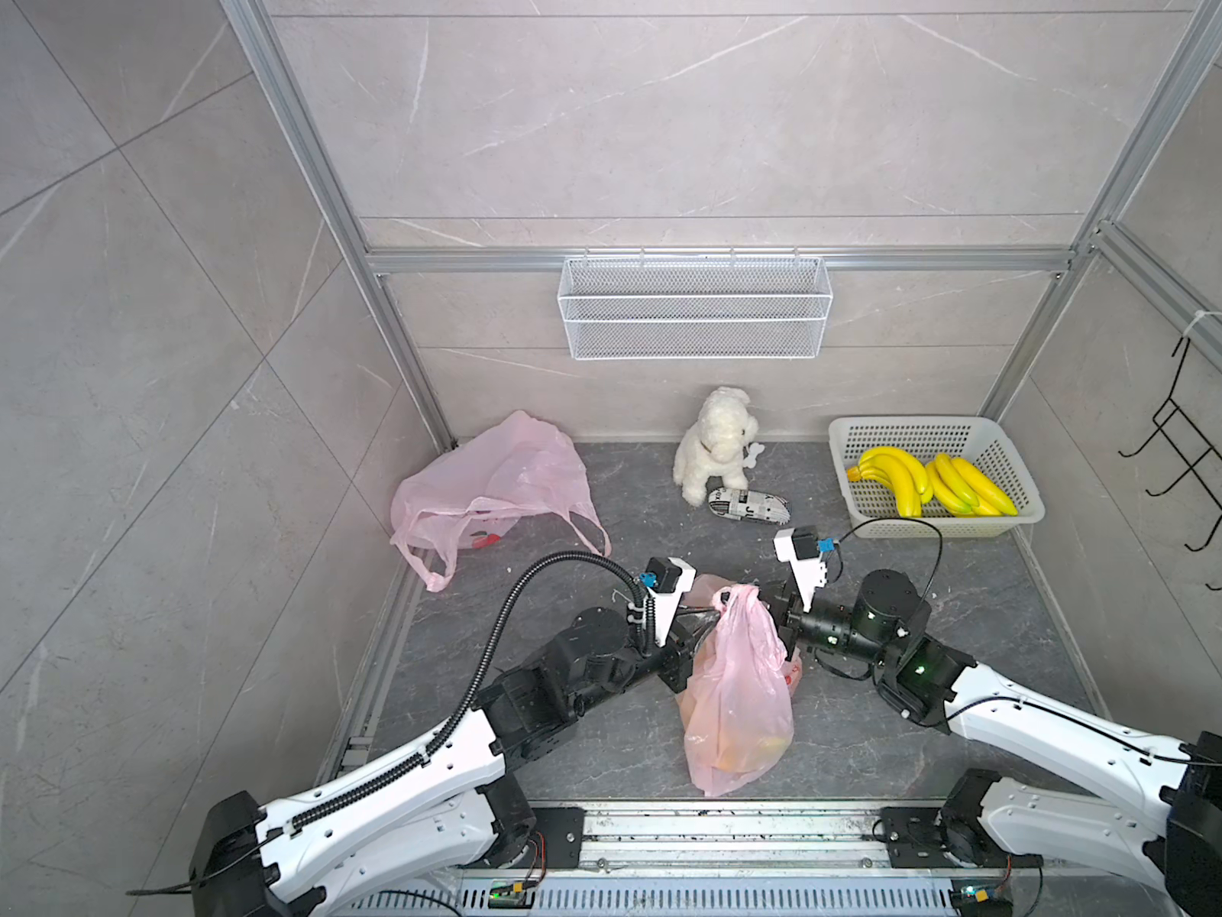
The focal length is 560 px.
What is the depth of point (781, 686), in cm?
69.7
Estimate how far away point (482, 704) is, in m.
0.526
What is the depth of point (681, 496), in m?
1.119
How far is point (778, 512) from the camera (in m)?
1.067
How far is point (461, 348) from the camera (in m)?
1.096
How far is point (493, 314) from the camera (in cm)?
103.9
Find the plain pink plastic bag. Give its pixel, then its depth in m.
(470, 490), 1.025 m
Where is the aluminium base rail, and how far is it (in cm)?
(562, 853), 74.0 cm
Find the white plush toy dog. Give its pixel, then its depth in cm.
(715, 445), 99.4 cm
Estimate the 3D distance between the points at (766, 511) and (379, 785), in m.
0.756
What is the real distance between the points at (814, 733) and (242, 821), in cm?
69.1
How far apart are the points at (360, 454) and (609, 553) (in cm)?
46.4
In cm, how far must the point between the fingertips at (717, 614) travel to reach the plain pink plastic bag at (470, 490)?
56.7
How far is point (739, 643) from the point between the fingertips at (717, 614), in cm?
5.0
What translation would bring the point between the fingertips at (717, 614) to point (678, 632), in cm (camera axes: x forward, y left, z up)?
-7.8, 4.8, -0.3
